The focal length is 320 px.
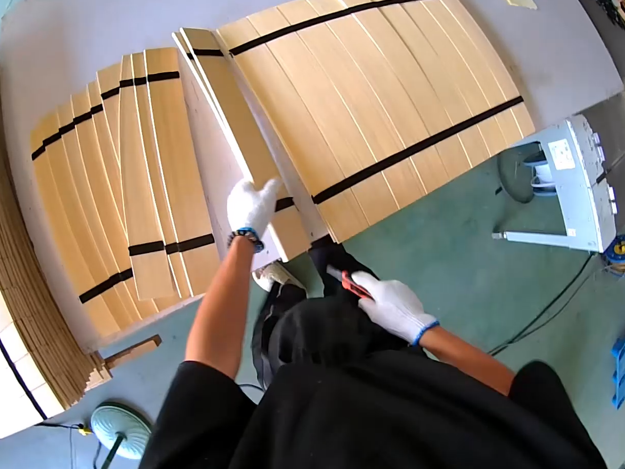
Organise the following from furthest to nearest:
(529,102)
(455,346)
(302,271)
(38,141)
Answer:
(302,271)
(529,102)
(38,141)
(455,346)

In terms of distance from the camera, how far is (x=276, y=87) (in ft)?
1.936

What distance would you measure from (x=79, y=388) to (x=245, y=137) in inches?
31.26

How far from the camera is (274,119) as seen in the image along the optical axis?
1.952 ft

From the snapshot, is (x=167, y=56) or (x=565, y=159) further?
(x=565, y=159)

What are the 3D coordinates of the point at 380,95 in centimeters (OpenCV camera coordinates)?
(14.9, -29.9, 62.1)

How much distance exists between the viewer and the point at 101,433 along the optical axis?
1.200 m

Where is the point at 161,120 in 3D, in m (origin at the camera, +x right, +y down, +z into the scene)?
(-0.296, -0.232, 0.545)

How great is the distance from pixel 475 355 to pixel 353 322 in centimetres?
19.8

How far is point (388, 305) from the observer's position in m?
0.482

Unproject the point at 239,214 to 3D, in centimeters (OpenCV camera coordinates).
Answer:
(-12.2, -3.4, 51.8)

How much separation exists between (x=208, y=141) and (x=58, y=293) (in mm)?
504

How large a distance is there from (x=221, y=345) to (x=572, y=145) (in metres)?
1.298

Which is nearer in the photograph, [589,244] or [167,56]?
[167,56]

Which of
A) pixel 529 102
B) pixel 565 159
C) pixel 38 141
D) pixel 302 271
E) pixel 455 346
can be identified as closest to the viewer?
pixel 455 346

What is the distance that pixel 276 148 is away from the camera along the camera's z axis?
0.610 metres

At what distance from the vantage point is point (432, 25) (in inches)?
25.44

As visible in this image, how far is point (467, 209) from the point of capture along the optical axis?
151.3 centimetres

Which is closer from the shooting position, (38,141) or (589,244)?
(38,141)

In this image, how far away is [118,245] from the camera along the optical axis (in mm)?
531

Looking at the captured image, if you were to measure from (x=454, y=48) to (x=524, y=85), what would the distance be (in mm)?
306

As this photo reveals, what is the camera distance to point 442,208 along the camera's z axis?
148.2cm

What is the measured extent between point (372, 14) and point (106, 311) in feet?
2.987
